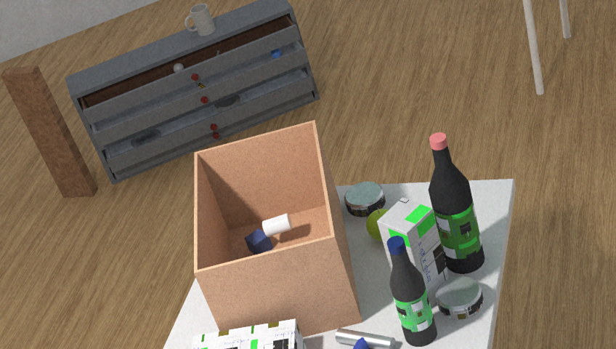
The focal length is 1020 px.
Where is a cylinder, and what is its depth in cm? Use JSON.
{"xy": [277, 225], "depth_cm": 210.8}
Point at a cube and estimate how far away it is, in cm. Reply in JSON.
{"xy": [258, 242], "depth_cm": 212.9}
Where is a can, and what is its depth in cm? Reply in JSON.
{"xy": [365, 198], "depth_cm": 216.0}
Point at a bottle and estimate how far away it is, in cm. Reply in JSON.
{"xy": [454, 211], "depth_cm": 186.6}
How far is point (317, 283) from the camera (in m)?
1.859
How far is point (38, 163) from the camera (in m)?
4.274
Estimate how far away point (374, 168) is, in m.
3.656
